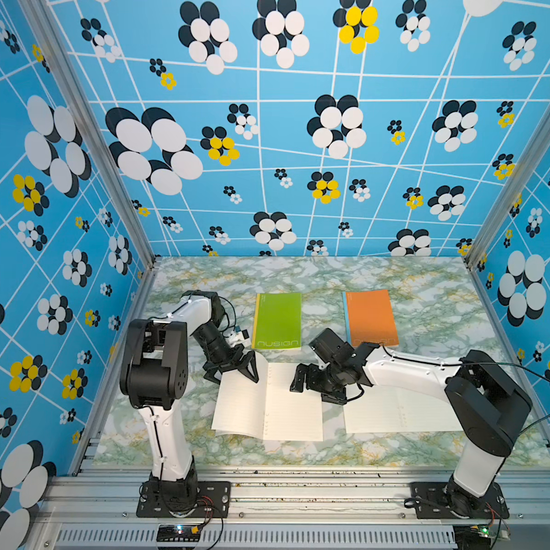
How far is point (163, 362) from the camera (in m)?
0.54
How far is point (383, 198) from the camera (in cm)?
108.5
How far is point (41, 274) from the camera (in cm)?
74.6
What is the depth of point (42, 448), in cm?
75.0
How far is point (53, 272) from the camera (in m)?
0.79
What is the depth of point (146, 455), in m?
0.82
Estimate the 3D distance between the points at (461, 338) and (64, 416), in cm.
109.8
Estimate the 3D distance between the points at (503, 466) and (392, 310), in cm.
56.3
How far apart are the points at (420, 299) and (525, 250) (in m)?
0.33
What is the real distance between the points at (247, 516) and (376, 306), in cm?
67.8
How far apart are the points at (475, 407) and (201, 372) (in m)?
0.71
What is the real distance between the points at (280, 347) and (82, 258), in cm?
58.7
